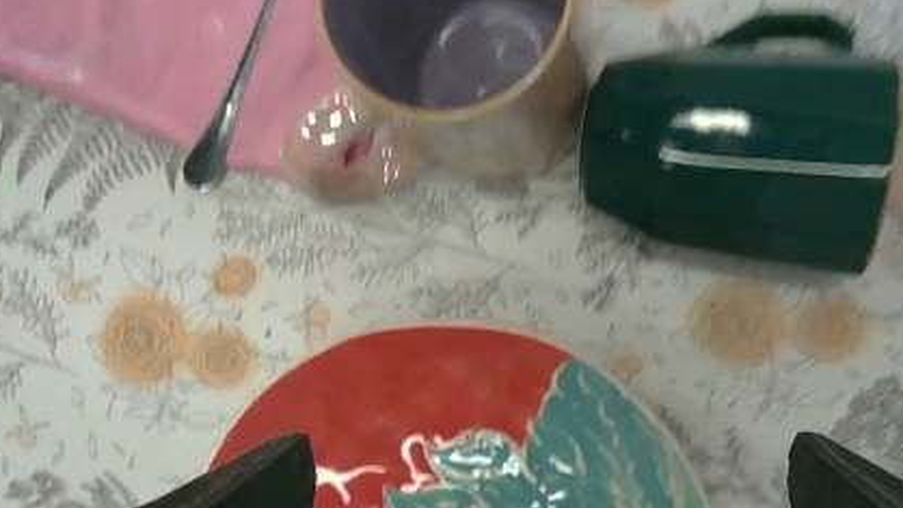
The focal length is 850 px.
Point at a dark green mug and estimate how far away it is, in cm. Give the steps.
Position in the image: (724, 145)
Edges: (588, 102), (891, 152)
Apparent span = √((891 - 588)² + (152 - 102)²) = 307 px
Actual span ≈ 10.9 cm
Depth = focal length × actual span / apparent span = 850 × 10.9 / 307 = 30.2 cm
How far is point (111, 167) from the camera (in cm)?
40.7
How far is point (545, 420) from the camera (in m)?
0.33
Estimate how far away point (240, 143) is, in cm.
39.3
